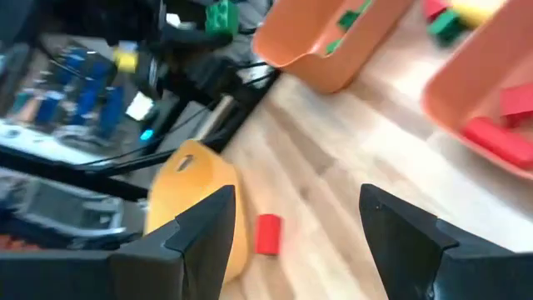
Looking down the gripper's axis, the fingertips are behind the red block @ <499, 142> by 141 millimeters.
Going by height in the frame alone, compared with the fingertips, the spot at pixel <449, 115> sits higher.
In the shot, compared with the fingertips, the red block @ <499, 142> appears higher.
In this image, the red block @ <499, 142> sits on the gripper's right.
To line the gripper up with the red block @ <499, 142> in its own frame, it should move 203 millimeters right and 23 millimeters down.
